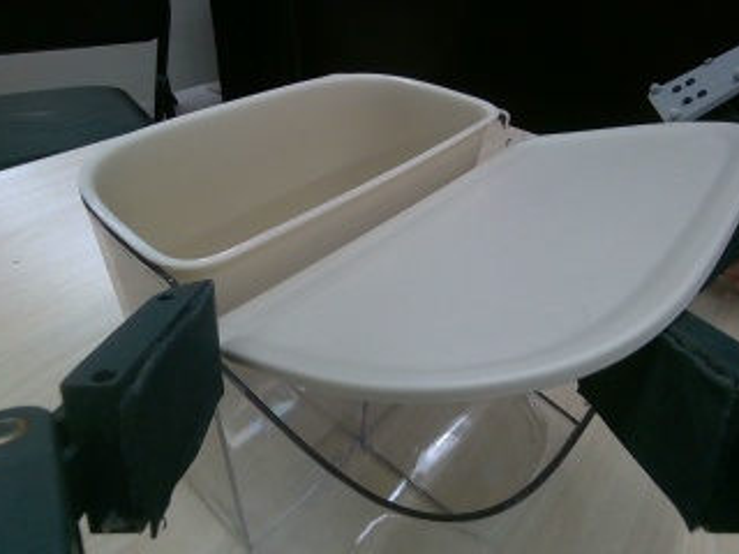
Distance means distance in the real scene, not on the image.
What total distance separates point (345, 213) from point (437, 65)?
918 millimetres

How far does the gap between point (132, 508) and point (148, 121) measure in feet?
3.93

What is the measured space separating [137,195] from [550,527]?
0.690 ft

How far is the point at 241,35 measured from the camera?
1228 millimetres

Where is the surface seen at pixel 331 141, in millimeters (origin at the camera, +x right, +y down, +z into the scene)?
(-18, -61, 227)

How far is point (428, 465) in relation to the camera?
0.758ft

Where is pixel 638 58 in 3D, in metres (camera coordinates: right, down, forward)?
(0.393, -0.319, 0.743)

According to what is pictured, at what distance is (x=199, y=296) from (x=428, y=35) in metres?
0.99

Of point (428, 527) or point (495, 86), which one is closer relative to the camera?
point (428, 527)

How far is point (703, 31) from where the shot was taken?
68.2cm

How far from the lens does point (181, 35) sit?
1.73m

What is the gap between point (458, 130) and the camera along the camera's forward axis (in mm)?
215

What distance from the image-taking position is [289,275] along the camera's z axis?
135mm

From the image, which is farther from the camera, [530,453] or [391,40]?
[391,40]

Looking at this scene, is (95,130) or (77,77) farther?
(77,77)

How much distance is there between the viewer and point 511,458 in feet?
0.78

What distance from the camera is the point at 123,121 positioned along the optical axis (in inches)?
42.93
